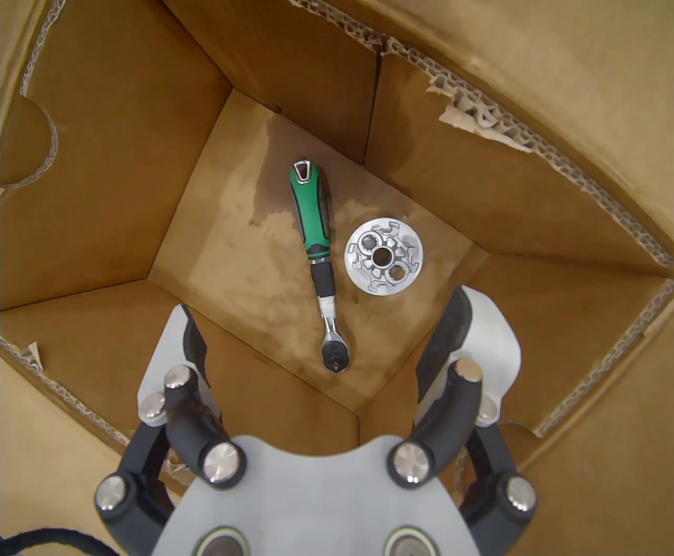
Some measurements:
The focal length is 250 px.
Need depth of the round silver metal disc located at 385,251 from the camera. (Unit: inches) Looking through the camera, the round silver metal disc located at 385,251 is about 7.5 inches away.
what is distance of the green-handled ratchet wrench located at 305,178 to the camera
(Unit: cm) Looking through the camera, the green-handled ratchet wrench located at 305,178 is about 21.7 centimeters away.
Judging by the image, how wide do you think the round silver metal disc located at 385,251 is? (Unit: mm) The real width of the round silver metal disc located at 385,251 is roughly 59 millimeters.
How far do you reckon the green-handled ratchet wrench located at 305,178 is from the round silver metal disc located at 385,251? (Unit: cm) The estimated distance from the round silver metal disc located at 385,251 to the green-handled ratchet wrench located at 305,178 is 9.6 centimeters.
